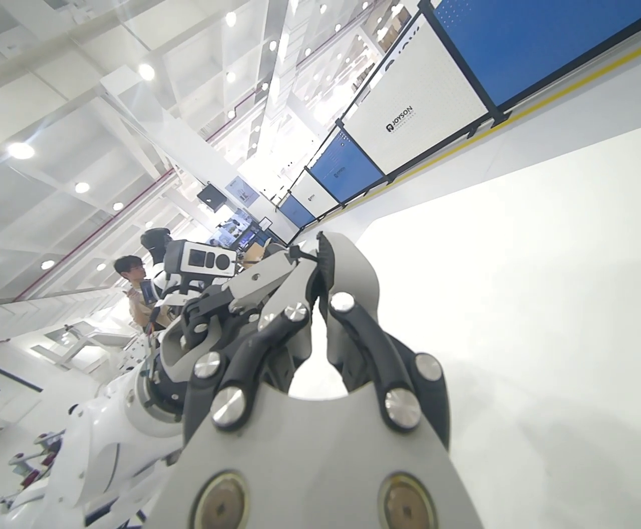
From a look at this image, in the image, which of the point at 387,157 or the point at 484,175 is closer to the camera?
the point at 484,175

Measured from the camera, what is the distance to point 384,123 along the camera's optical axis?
2.587m

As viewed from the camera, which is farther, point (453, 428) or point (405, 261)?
point (405, 261)

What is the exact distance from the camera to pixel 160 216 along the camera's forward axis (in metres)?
5.095

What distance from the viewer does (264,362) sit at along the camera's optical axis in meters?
0.072

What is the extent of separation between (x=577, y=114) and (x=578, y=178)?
1811mm

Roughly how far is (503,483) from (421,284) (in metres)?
0.228

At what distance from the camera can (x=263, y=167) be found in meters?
5.860

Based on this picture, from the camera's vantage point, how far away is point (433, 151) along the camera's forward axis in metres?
2.538

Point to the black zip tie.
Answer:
(296,251)

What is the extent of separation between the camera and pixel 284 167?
19.219 ft

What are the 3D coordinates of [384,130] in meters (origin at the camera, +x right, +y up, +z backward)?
(0.581, 1.402, -2.647)

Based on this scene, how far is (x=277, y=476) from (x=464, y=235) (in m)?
0.391

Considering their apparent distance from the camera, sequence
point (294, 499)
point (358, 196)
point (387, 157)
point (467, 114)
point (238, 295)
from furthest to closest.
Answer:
point (358, 196)
point (387, 157)
point (467, 114)
point (238, 295)
point (294, 499)

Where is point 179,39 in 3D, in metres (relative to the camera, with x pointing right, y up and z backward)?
(-2.209, 2.941, -3.141)

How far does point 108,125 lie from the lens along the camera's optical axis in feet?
10.503

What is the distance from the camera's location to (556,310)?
20.3cm

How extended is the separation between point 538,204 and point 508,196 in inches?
2.17
